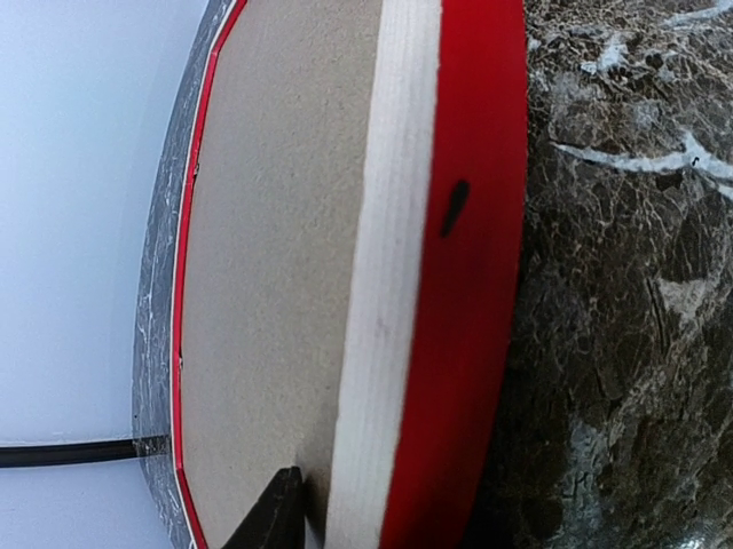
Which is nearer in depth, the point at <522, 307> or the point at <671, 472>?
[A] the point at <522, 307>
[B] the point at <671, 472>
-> [B]
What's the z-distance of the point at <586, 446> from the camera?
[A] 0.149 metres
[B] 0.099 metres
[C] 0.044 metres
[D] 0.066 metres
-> [B]
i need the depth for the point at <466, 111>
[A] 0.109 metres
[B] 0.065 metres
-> [B]
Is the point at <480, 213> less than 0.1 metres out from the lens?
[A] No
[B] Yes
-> [B]
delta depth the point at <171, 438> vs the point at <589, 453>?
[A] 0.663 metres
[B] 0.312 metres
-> [B]
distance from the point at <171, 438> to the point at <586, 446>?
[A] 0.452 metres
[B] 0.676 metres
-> [A]
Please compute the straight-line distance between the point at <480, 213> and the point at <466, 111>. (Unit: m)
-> 0.019 metres.
